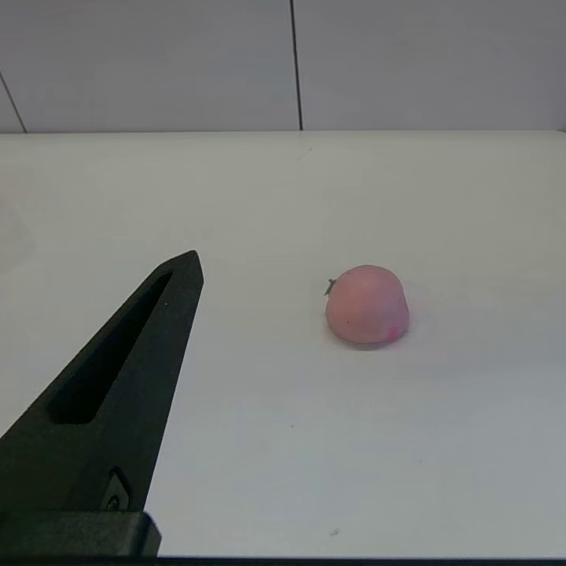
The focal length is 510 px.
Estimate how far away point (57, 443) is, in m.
0.071
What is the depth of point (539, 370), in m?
0.350
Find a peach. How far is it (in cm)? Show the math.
Position in the image: (365, 303)
Edge pixels: (354, 267), (376, 346)
Apparent span = √((376 - 354)² + (346 - 267)²) = 82 px
True span ≈ 5.9 cm
Depth = focal length × true span / apparent span = 510 × 5.9 / 82 = 36.7 cm
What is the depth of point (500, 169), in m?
0.589
